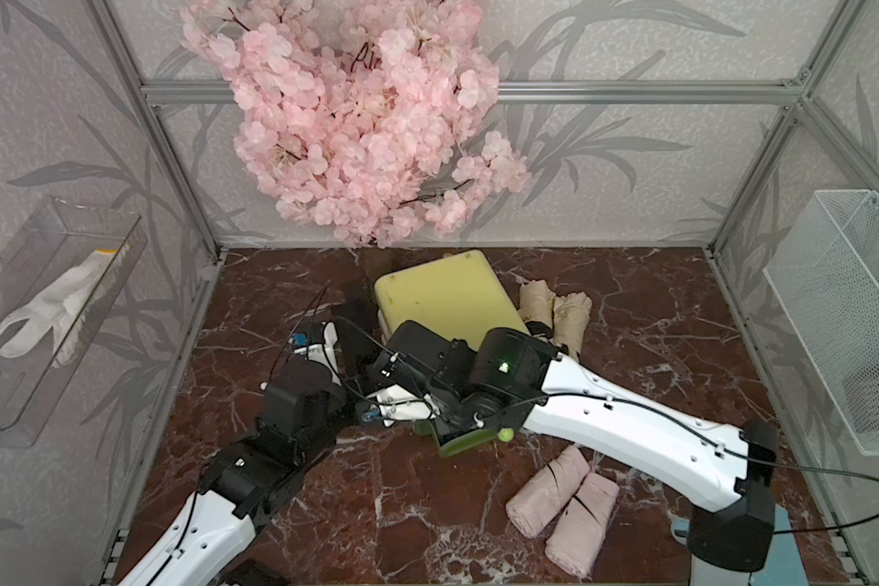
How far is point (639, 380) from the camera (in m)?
1.009
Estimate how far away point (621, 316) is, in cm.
111.0
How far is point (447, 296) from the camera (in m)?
0.856
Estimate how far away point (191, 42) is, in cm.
59.3
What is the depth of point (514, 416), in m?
0.466
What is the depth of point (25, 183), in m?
0.723
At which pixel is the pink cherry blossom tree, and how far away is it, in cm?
(374, 111), 71.5 cm
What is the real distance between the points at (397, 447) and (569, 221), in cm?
64.7
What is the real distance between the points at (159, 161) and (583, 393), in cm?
96.5
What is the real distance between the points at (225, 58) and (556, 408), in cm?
52.2
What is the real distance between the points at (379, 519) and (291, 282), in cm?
55.2
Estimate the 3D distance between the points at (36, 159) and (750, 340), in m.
1.300
